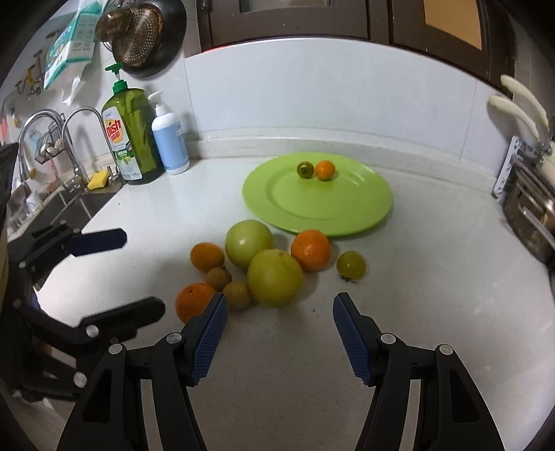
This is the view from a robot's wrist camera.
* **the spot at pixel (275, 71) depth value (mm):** 305
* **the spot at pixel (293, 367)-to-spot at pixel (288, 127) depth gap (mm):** 234
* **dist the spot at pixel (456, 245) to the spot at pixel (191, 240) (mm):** 370
